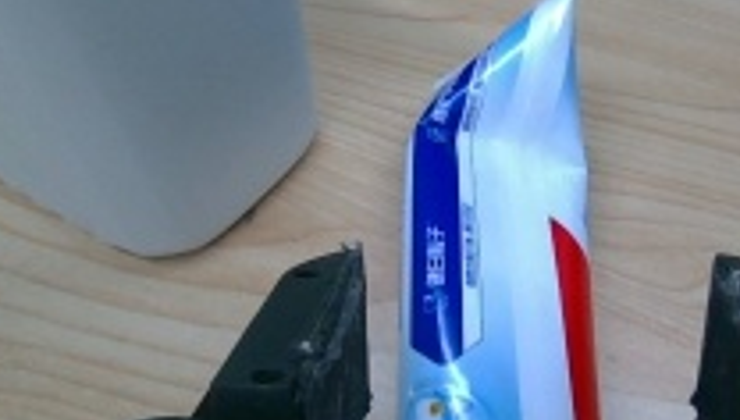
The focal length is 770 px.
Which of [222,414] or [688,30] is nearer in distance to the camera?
[222,414]

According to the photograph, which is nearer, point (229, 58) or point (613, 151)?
point (229, 58)

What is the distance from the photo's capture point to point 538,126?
0.189 m

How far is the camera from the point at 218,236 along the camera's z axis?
210mm

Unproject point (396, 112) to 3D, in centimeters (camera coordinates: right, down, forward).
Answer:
(0.9, -2.9, 23.7)

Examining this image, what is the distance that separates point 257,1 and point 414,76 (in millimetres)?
75

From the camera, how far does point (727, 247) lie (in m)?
0.195

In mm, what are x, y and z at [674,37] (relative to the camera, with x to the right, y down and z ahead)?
(101, -57, 251)

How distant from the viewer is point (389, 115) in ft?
0.775

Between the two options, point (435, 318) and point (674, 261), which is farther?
point (674, 261)

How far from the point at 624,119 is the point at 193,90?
125mm

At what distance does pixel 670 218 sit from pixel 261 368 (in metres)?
0.155

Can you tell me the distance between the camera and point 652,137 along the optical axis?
0.223 m

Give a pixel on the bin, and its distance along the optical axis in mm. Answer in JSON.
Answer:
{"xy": [55, 23], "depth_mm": 152}

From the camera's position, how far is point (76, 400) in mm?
183

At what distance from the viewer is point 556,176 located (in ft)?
0.612

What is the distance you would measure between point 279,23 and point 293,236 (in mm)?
54

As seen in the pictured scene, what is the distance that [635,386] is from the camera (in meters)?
0.171

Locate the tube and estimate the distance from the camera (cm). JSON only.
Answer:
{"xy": [503, 396], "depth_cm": 13.7}
